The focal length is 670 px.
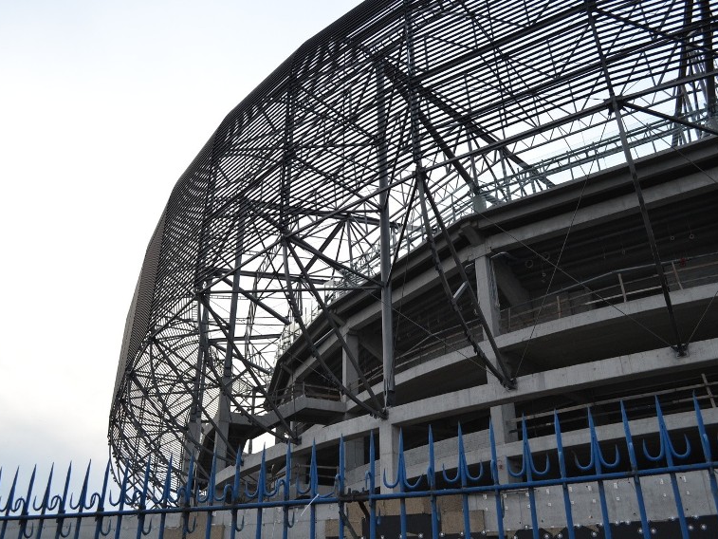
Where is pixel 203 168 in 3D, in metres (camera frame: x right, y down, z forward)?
(-6.02, -3.91, 25.80)

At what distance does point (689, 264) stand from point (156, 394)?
24.3 meters

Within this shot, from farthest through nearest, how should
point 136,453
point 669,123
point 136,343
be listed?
point 136,453 → point 136,343 → point 669,123

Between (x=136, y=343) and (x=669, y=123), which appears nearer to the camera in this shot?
(x=669, y=123)

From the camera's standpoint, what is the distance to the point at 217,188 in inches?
888

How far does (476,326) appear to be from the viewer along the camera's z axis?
23.5 meters

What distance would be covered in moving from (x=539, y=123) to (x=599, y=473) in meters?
12.6

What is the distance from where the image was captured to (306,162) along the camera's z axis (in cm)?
1813

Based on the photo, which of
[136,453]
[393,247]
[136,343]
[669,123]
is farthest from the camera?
[136,453]

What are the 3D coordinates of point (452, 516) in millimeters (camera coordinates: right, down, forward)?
(1425, 3750, 10116)

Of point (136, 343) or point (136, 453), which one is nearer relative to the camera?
point (136, 343)

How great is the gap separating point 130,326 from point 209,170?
1856 cm

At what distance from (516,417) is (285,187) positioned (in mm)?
9943

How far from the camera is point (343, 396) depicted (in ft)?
85.4

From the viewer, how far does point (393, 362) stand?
63.6 ft

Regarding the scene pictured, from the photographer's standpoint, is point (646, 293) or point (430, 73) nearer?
point (430, 73)

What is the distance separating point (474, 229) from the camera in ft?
66.0

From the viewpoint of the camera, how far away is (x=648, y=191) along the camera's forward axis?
1796 centimetres

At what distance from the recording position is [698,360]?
48.5 ft

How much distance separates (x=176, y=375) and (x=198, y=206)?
11450 millimetres

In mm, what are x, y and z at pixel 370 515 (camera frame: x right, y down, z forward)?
(85, 1839, 4980)

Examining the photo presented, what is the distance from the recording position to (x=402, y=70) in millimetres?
17671

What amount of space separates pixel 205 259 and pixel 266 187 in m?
3.40
